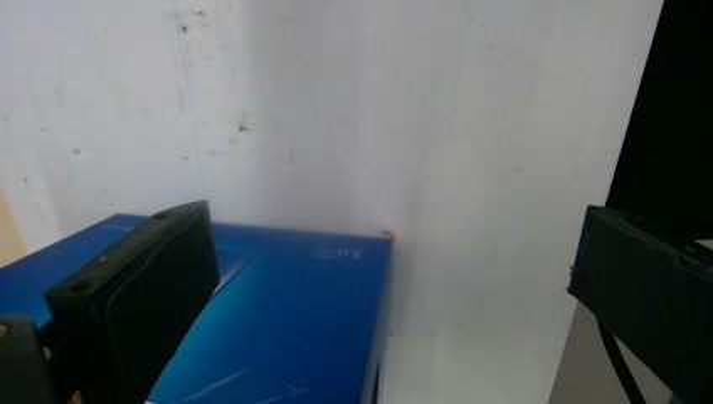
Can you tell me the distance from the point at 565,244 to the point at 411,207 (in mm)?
114

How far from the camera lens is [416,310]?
0.30m

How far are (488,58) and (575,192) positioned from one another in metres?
0.11

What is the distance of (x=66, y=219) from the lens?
1.095 feet

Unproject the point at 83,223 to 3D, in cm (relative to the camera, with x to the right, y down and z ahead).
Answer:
(-25.1, 1.9, 33.2)

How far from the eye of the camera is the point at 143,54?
0.26 meters

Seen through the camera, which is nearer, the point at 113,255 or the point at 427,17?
the point at 113,255

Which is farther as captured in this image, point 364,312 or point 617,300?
point 364,312

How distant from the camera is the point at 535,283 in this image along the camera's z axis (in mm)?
276

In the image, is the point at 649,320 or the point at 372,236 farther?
the point at 372,236

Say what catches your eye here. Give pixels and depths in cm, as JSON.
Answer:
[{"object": "blue box", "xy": [286, 320], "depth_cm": 19.7}]

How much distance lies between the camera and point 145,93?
0.27m

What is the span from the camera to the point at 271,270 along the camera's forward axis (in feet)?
0.79

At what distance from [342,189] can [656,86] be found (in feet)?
0.69

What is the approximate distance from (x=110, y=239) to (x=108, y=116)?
3.82 inches

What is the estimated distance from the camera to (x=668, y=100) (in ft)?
0.75

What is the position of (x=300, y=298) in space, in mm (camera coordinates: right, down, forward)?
(-33, 57, 214)

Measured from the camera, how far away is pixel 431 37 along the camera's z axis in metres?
0.23
